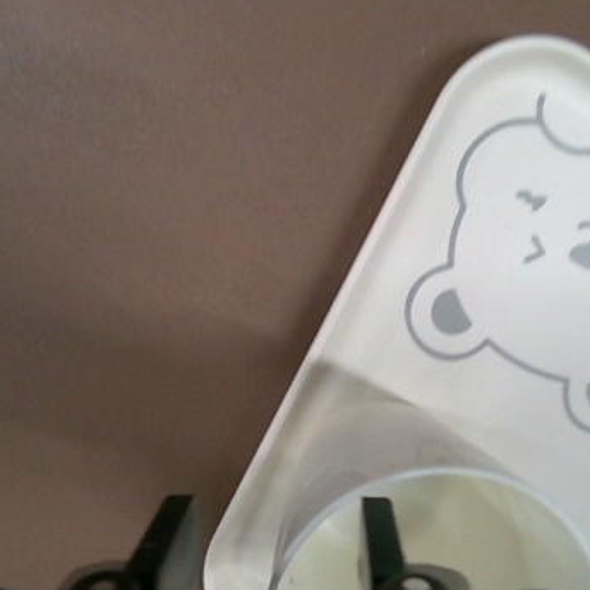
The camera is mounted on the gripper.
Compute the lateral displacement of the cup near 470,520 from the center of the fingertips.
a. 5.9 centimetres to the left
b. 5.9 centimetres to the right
b
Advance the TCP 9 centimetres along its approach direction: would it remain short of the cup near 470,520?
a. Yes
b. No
b
